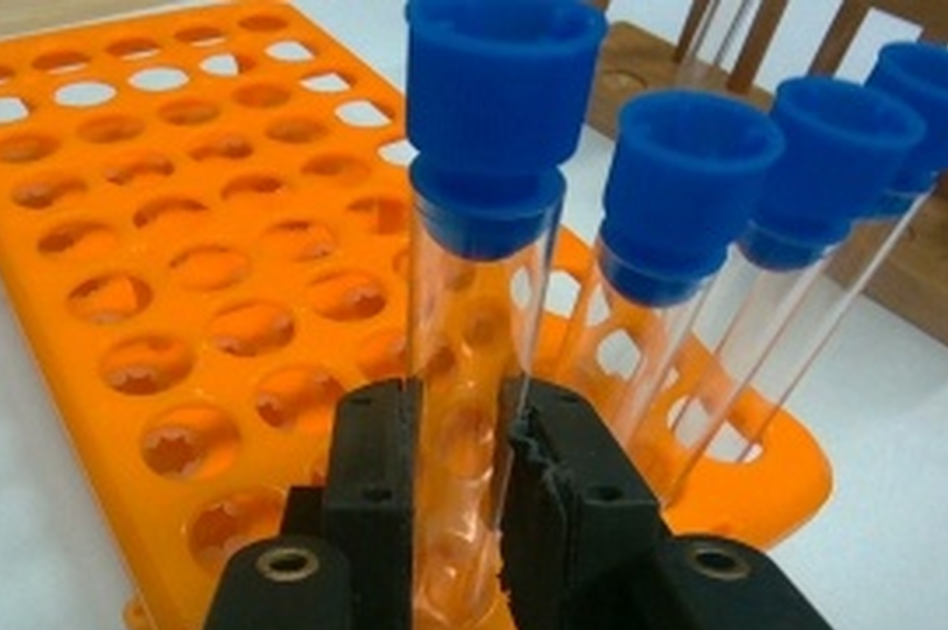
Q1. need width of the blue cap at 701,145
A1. 15 millimetres.

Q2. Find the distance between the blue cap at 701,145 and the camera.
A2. 81 millimetres.

